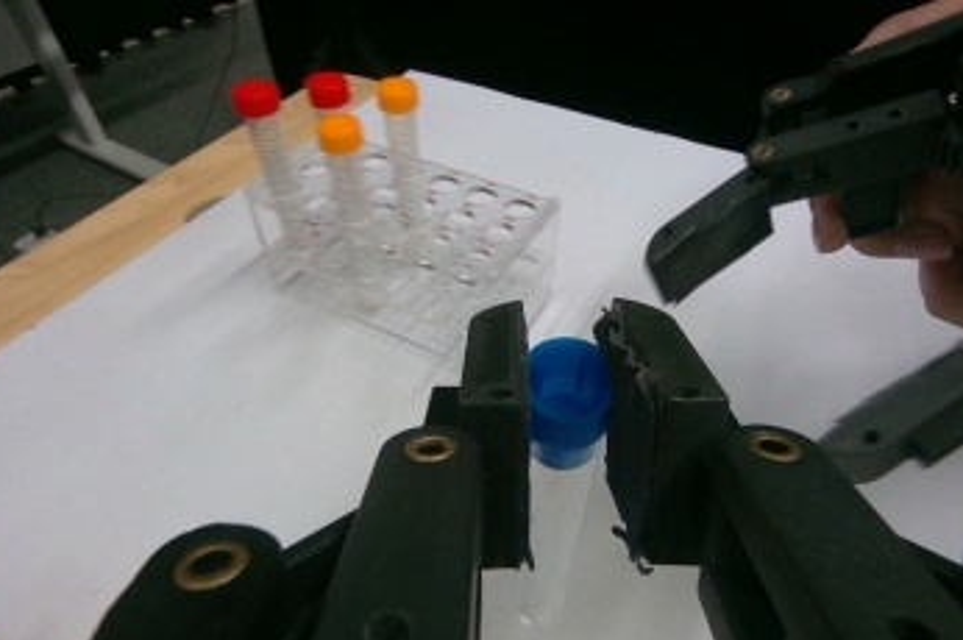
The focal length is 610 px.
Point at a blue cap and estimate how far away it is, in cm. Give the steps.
Pixel: (569, 368)
Endpoints: (570, 338), (570, 466)
Apparent size = 466 − 338 = 128 px
Actual size ≈ 2.1 cm
Depth = focal length × actual size ÷ apparent size = 610 × 2.1 ÷ 128 = 10.0 cm
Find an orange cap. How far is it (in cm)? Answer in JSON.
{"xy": [396, 87], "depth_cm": 30.8}
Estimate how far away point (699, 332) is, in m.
0.362
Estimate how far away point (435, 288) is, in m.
0.311
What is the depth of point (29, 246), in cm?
132.5
